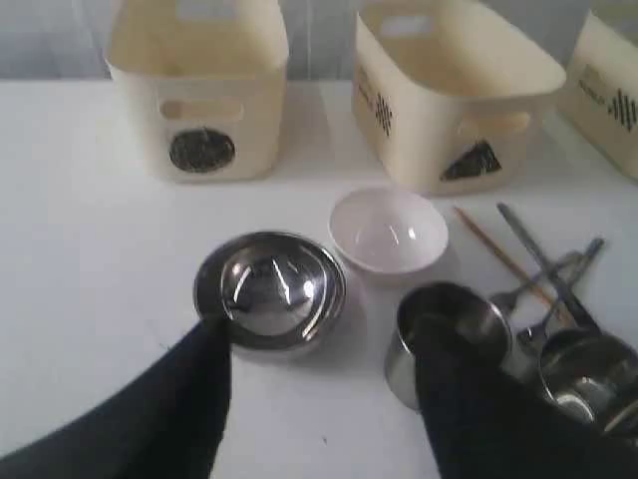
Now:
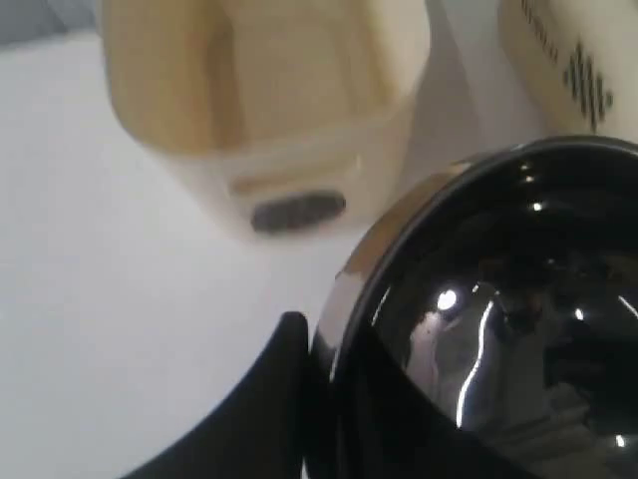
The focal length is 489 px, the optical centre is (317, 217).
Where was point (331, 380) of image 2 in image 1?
on the gripper
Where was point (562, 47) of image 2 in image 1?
[373, 98]
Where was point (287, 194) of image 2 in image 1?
[196, 126]
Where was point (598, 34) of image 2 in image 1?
[385, 79]
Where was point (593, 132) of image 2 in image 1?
[388, 143]
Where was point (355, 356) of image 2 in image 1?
on the gripper
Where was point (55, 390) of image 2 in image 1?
out of view
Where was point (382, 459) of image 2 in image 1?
on the gripper
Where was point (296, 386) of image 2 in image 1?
on the gripper
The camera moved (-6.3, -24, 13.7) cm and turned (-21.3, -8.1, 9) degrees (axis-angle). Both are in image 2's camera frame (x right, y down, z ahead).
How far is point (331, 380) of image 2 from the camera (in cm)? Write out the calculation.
Match in image 1: it moves with the camera, so can't triangulate
Depth ~ 9.0 cm
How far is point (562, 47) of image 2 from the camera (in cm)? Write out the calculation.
Match in image 1: (373, 98)
Lens distortion: small
Corrected for the turn = (373, 98) rotated by (21.3, 8.1, -9) degrees = (423, -148)
Shift in y = -148 - 47 = -195 px
Pixels from centre = -148 - 217 = -365 px
Depth = (focal length * move down - pixels from centre * move ahead) / shift = (489 * (-24) - (-365) * 13.7) / (-195) = (-11736 - (-5000.5)) / (-195) = -6735.5 / (-195) = 34.5 cm
